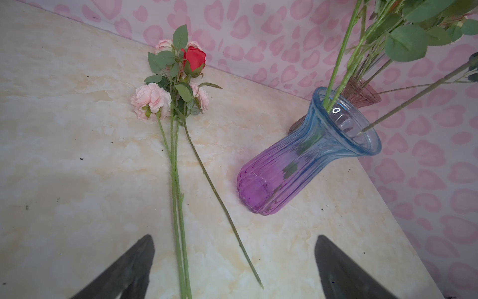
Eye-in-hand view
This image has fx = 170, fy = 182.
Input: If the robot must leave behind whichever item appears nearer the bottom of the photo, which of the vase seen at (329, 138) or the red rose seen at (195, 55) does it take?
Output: the red rose
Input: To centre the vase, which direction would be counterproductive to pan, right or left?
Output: left
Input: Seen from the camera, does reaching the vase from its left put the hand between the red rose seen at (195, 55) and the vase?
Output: yes
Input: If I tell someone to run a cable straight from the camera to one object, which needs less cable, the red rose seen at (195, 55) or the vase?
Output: the vase
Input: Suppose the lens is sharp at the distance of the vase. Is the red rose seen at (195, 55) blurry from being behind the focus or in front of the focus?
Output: behind the focus
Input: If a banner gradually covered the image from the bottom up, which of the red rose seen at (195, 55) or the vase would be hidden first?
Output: the vase
